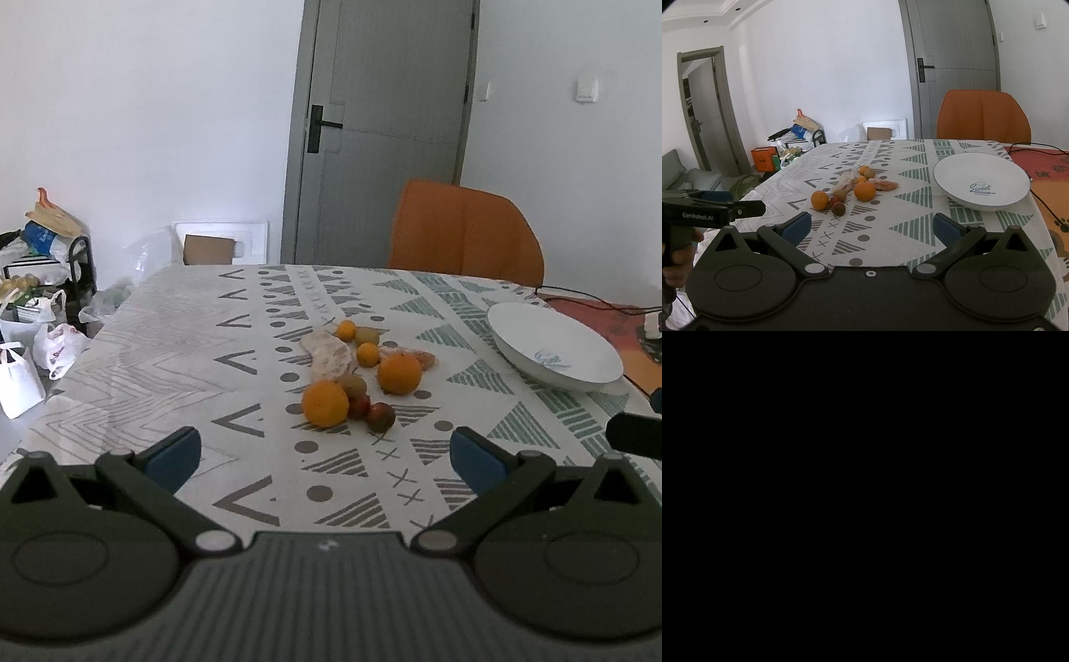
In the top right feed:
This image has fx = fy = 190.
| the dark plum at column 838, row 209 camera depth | 335 millimeters |
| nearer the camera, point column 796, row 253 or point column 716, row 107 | point column 796, row 253 |
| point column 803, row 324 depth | 32 millimeters |
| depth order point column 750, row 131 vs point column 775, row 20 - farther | point column 750, row 131 |
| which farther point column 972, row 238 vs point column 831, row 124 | point column 831, row 124 |
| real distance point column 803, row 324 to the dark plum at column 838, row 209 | 308 millimeters |
